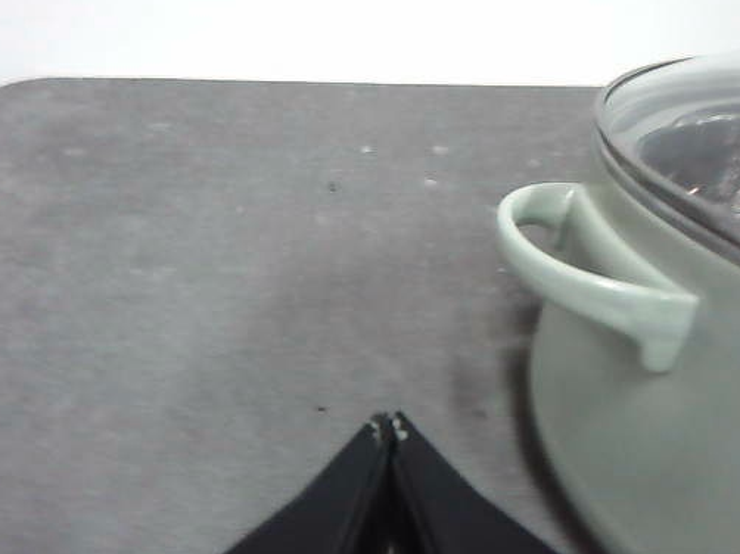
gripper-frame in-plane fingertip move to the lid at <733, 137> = 0.148 m to the right, 0.036 m up.
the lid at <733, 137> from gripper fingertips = 0.235 m.
